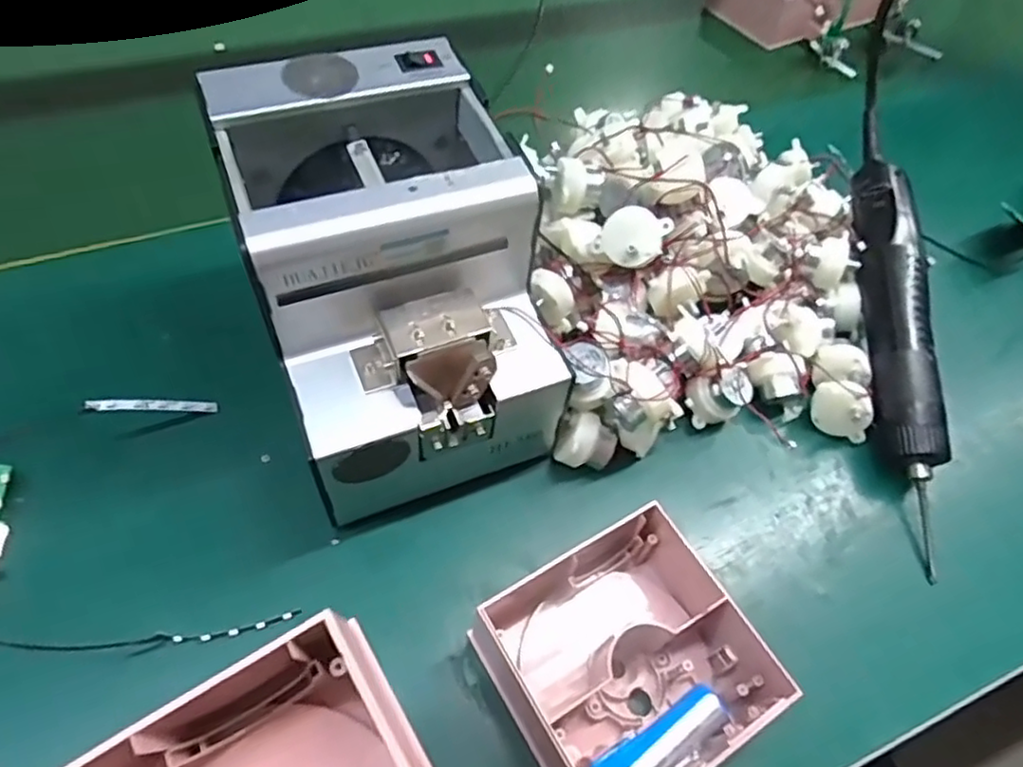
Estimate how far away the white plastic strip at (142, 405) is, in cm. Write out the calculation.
Edge pixels: (83, 405), (218, 407)
True size ≈ 7.2 cm
Size in the image = √((218 − 83)² + (407 − 405)²) = 135 px
Focal length ≈ 670 px
Distance from the camera = focal length × true size ÷ size in the image = 670 × 7.2 ÷ 135 = 35.7 cm
